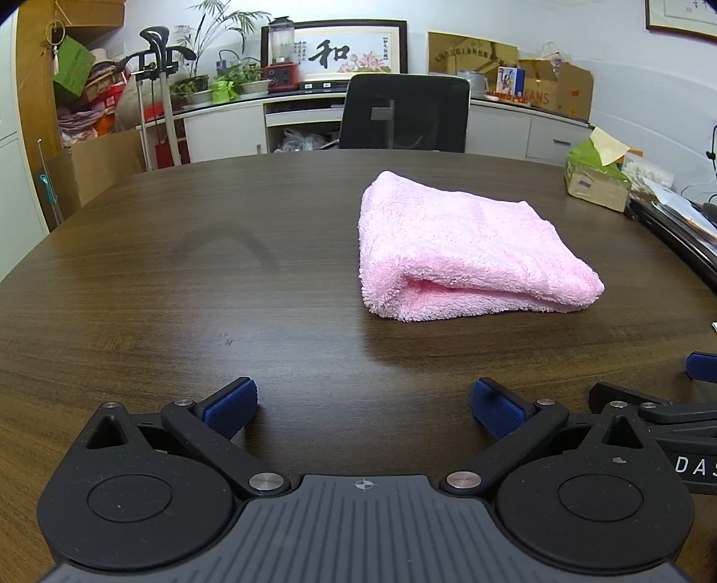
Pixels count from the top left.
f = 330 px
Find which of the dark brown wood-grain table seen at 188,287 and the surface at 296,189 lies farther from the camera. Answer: The surface at 296,189.
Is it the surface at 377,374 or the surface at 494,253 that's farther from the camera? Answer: The surface at 494,253.
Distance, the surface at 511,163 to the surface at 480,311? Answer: Approximately 46.0 cm.
